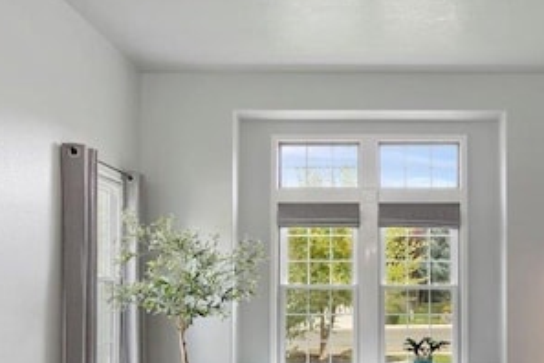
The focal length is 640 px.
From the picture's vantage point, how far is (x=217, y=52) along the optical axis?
5119 millimetres

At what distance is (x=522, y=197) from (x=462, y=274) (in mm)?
836

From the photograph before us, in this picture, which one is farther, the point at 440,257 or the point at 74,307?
the point at 440,257

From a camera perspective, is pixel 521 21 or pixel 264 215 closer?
pixel 521 21

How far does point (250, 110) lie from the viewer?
5559 millimetres

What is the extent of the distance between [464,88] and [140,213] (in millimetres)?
2798

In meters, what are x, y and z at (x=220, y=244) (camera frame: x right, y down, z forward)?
(-0.40, 0.52, 5.35)

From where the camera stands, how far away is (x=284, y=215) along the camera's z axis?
221 inches

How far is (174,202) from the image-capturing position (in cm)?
548

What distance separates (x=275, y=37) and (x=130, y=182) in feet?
5.11

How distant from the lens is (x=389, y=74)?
5.38m

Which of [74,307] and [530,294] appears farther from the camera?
[530,294]

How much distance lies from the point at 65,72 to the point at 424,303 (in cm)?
323

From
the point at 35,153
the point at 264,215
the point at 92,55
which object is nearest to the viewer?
the point at 35,153

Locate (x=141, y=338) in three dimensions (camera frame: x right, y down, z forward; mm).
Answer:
(-991, 1223, 5128)

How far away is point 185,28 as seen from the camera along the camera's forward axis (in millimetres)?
4694

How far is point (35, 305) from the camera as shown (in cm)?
392

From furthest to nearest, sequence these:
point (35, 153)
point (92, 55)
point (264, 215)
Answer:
1. point (264, 215)
2. point (92, 55)
3. point (35, 153)

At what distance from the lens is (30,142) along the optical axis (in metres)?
3.99

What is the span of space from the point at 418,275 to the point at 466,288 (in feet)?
1.41

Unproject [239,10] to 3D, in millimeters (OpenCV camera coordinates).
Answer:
(-180, -1055, 4311)

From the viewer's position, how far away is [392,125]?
5632mm

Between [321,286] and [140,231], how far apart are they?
1.65 meters
